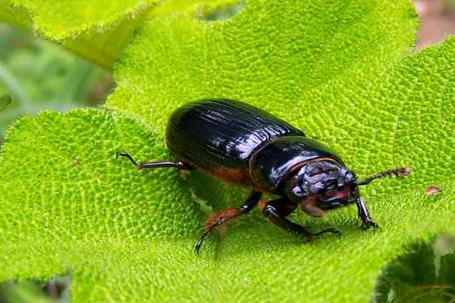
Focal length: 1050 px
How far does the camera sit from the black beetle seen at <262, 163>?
5.4 in.
